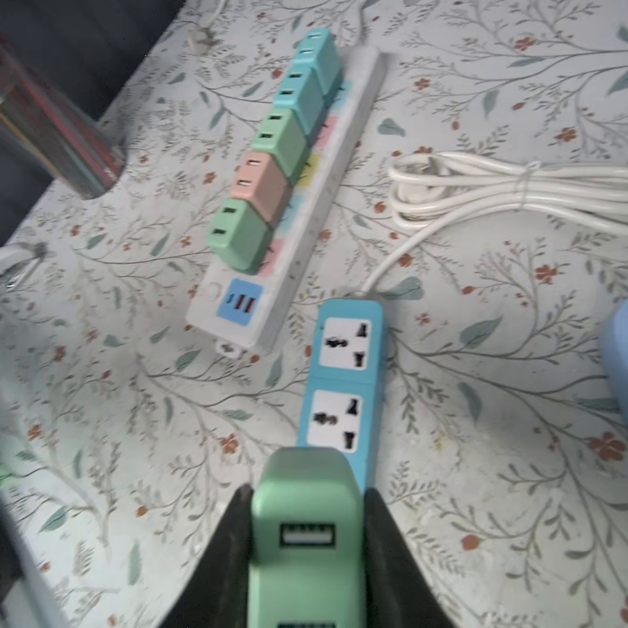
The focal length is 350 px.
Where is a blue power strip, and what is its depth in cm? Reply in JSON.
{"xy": [345, 381], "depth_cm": 23.9}
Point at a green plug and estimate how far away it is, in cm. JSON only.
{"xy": [307, 522], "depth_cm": 8.0}
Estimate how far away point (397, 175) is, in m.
0.27
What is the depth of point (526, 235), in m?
0.26
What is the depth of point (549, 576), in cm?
19.2
